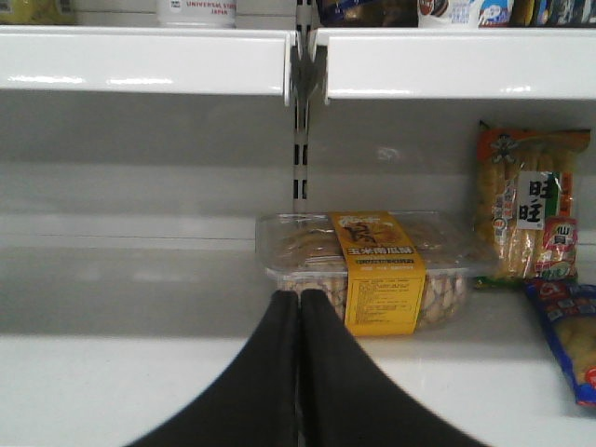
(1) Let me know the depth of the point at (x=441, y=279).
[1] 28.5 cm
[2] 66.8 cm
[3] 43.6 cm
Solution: [3] 43.6 cm
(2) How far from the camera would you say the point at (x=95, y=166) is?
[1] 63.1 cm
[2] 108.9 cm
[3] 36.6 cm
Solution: [1] 63.1 cm
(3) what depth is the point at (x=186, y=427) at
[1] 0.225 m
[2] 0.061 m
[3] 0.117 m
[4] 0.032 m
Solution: [2] 0.061 m
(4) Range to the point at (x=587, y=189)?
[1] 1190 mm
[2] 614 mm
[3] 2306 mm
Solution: [2] 614 mm
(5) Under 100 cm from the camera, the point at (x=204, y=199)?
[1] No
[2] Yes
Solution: [2] Yes
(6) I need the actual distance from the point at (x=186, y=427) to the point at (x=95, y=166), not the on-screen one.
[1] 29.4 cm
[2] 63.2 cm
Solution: [2] 63.2 cm
